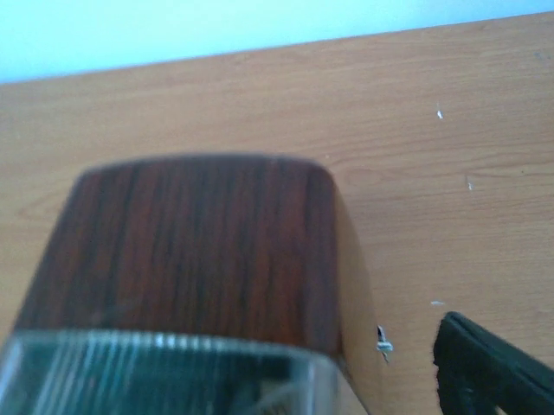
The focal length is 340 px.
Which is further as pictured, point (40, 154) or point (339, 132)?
point (40, 154)

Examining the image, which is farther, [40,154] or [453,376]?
[40,154]

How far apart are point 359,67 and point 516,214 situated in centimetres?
20.3

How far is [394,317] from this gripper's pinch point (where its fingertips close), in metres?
0.148

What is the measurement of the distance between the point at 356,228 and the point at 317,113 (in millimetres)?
126

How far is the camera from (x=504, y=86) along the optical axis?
308 millimetres

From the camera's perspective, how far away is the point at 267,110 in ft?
1.088

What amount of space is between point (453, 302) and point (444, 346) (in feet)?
0.476

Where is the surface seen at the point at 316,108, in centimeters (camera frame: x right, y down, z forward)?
(3.8, -9.3, 32.4)

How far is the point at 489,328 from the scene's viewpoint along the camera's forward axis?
0.207 m

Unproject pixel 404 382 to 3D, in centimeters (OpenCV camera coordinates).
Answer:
(7.6, 10.5, 19.8)

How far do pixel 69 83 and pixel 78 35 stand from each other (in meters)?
0.056

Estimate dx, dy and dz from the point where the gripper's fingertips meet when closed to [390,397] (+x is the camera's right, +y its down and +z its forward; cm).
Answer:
(6.5, 7.9, 10.0)

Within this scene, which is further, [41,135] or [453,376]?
[41,135]

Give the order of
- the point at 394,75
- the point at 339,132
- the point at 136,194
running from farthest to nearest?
the point at 394,75
the point at 339,132
the point at 136,194

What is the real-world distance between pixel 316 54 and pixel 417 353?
0.997 feet

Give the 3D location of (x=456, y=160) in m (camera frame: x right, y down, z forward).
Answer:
(0.146, -0.037, 0.273)

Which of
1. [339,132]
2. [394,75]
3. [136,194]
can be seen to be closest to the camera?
[136,194]

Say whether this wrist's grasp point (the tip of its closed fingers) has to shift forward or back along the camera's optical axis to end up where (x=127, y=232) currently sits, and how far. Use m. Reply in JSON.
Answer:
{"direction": "back", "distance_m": 0.056}

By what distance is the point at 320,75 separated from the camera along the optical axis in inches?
13.69

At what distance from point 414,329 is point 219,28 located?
35.3cm

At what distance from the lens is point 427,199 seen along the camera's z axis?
25.9 cm

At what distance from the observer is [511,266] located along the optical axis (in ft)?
0.736

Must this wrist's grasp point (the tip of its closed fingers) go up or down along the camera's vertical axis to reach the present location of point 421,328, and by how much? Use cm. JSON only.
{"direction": "down", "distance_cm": 4.5}

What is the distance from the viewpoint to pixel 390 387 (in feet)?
0.649

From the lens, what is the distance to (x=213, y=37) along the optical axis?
38.3 centimetres

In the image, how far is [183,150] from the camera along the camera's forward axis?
1.046ft
